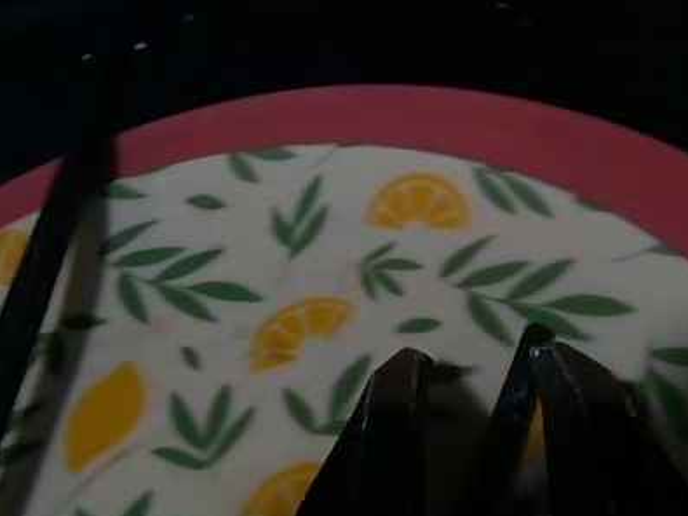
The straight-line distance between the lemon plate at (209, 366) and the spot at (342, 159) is 4.9 cm.
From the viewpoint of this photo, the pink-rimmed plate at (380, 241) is 13.5 cm away.
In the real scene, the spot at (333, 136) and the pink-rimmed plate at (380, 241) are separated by 2.8 cm, point to point.
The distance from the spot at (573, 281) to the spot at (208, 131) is 8.5 cm.
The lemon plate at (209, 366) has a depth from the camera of 13.0 cm.
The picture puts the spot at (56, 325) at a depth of 13.7 cm.
